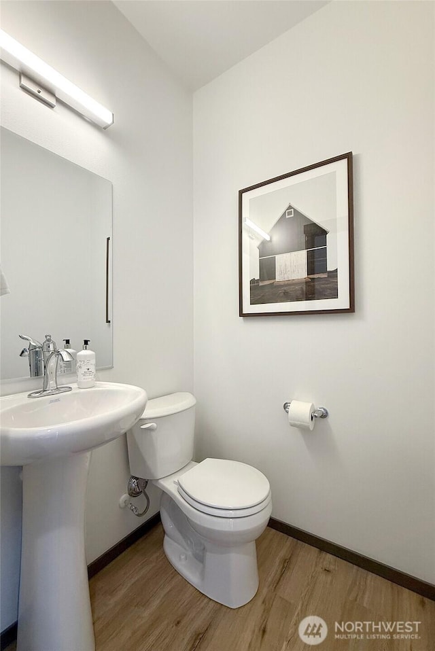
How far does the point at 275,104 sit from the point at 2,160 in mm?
1340

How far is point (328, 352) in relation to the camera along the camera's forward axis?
138 cm

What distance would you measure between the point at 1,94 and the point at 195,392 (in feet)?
5.39

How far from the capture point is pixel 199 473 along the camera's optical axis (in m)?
1.30

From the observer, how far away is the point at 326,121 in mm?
1373

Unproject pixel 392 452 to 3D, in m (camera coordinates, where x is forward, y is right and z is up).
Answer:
(1.23, 0.76, -0.55)

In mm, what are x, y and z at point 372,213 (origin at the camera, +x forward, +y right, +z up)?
(1257, 685, 493)

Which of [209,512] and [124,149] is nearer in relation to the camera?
[209,512]

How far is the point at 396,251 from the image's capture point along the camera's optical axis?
1204mm

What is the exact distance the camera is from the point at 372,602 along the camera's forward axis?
1.15m

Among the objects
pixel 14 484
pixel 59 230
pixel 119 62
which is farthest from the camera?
pixel 119 62

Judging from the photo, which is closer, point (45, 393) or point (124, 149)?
point (45, 393)

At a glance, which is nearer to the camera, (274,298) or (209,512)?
(209,512)

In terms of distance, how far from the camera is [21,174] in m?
1.06

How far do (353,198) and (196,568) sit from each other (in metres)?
1.80

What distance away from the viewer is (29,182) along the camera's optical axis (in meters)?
1.08

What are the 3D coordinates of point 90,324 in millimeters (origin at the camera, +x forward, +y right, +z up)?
(1280, -569, 5)

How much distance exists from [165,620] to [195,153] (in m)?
2.39

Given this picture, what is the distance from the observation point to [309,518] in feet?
4.78

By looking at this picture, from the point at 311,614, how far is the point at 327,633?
3.0 inches

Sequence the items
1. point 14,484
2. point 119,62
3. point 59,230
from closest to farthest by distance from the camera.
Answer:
point 14,484
point 59,230
point 119,62

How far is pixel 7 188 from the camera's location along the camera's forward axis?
1020 mm

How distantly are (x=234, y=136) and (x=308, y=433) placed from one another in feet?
5.64
